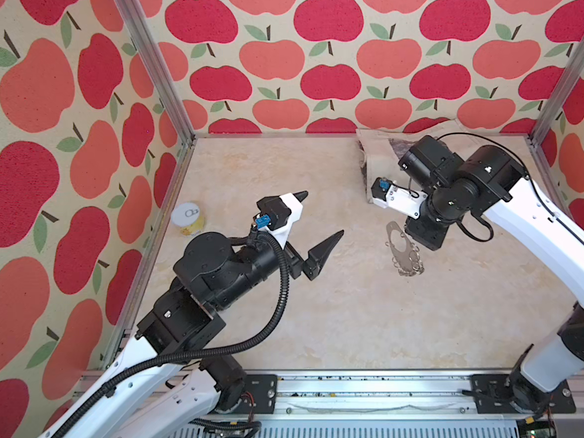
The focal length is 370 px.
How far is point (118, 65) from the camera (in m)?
0.917
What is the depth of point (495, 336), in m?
0.823
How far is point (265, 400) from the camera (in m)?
0.742
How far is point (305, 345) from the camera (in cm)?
82.1
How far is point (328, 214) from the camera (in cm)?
103.6
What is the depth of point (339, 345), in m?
0.817
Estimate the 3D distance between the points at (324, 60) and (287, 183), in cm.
38.4
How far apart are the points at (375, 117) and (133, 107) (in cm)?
72.0
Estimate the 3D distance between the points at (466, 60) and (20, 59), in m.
1.028
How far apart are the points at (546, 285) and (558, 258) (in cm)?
55.0
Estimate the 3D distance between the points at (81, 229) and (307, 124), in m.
0.711
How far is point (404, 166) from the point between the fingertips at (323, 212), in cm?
15.3
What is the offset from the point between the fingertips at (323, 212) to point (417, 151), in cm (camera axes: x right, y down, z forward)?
14.3, -9.8, -6.1
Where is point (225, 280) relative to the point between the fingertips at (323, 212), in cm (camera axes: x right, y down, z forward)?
-11.8, 7.0, -13.6
